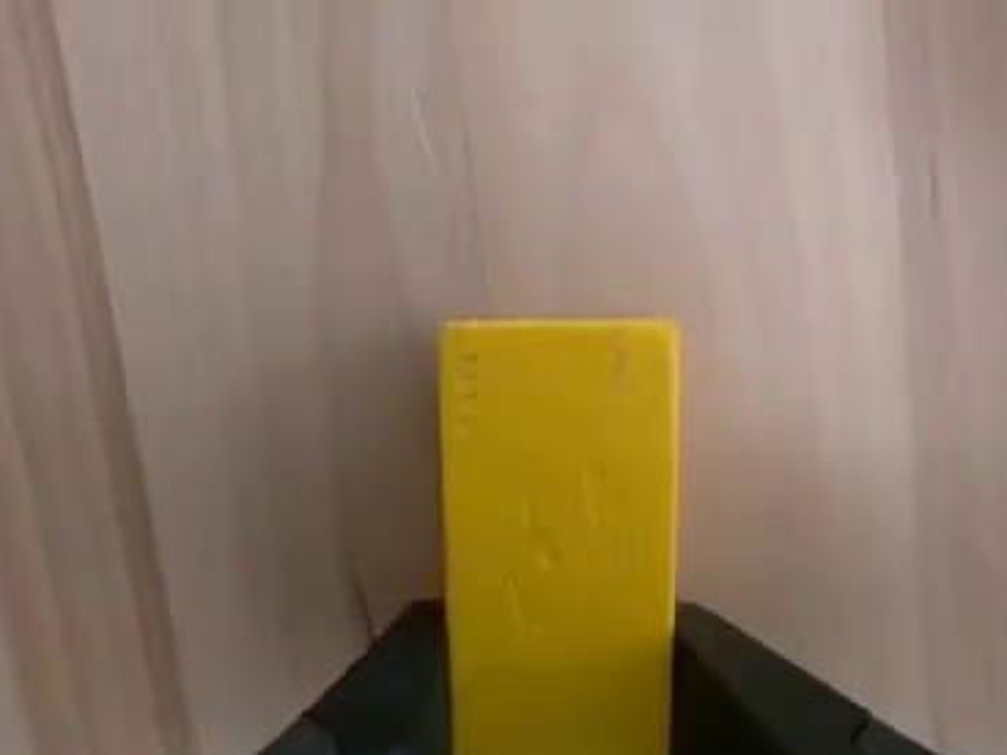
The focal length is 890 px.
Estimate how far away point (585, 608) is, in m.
0.089
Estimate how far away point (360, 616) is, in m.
0.108
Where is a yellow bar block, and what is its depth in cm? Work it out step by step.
Position in the image: (561, 385)
Endpoints: (451, 649), (670, 649)
Apparent size = 670 - 451 = 219 px
Actual size ~ 2.2 cm
Distance from the camera = focal length * actual size / apparent size = 890 * 2.2 / 219 = 8.9 cm
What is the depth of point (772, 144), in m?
0.093
